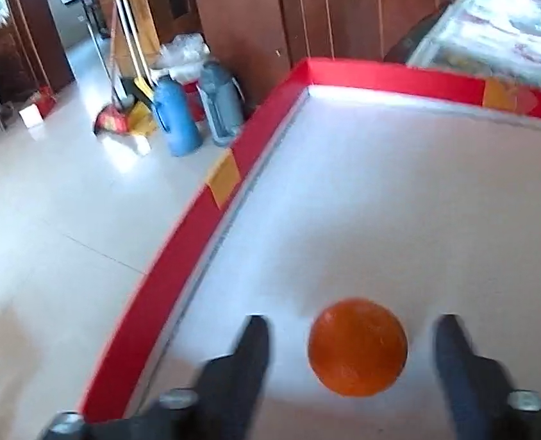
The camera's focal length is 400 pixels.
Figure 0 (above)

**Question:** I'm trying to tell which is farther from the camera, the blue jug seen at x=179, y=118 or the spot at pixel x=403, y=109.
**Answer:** The more distant is the blue jug seen at x=179, y=118.

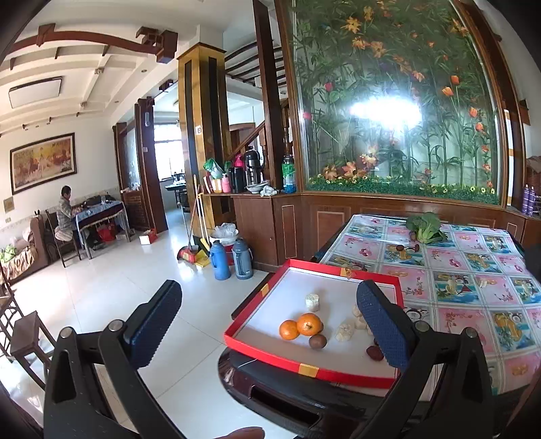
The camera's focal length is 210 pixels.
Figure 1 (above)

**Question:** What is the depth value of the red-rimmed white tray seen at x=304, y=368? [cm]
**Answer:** I'd say 21 centimeters.

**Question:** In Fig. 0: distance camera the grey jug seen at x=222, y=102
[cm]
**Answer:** 153 centimeters or so.

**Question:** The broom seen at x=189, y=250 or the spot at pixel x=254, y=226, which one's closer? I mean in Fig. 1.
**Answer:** The spot at pixel x=254, y=226, I think.

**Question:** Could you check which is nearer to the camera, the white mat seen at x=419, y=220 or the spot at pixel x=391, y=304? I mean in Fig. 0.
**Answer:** Going with the spot at pixel x=391, y=304.

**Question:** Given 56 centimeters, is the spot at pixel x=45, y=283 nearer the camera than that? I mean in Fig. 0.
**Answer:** no

